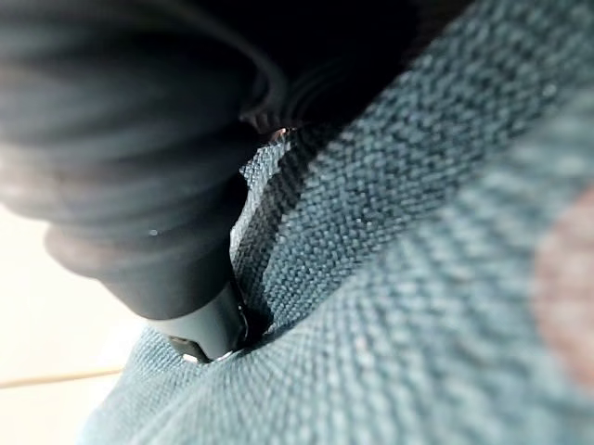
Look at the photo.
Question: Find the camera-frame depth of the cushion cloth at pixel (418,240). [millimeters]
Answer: 56 millimeters

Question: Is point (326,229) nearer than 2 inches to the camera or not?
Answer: no

